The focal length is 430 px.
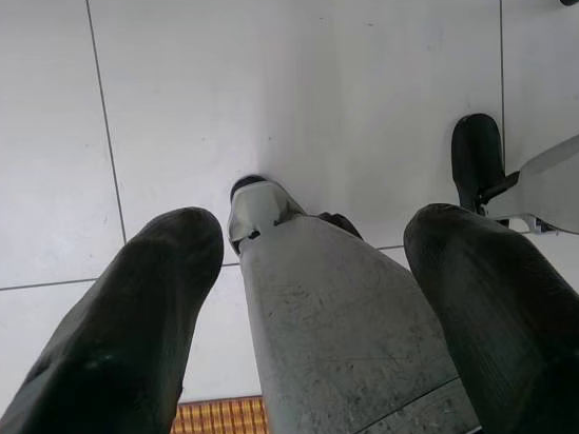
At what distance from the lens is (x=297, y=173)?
60.7cm

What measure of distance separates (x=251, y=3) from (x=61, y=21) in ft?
0.840

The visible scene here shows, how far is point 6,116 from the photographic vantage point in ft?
1.870

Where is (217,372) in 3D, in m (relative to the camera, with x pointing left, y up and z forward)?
(0.109, -0.239, 0.659)

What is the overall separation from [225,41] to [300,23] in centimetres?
10.5

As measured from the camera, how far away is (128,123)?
22.77 inches

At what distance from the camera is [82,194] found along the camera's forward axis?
1.946 feet

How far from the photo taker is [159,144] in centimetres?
58.6

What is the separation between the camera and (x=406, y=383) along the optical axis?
10.2 centimetres

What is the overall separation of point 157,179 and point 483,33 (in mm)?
506

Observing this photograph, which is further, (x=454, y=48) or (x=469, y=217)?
(x=454, y=48)

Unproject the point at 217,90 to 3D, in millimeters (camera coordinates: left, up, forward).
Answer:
(97, 175, 577)

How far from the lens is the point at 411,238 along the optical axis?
4.00 inches

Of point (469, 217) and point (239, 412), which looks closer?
point (469, 217)

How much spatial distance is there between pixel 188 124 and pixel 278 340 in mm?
497

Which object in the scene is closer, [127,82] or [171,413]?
[171,413]

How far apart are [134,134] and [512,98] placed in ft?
1.797

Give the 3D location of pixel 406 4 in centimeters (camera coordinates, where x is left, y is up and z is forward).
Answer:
(-16.3, 29.5, 57.7)

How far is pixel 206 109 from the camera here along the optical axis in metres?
0.580

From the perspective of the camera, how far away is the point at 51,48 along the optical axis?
556 millimetres

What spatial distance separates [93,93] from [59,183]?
0.136 m
